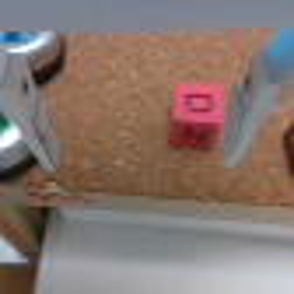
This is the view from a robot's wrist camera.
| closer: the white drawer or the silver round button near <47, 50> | The silver round button. |
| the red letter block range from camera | 25 cm. |
